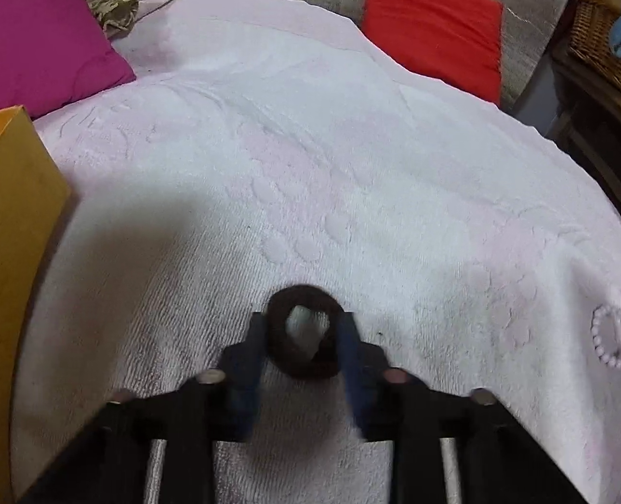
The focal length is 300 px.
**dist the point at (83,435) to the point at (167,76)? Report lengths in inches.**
14.8 in.

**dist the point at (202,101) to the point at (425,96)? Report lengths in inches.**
12.1 in.

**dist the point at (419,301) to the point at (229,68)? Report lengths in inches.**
14.5 in.

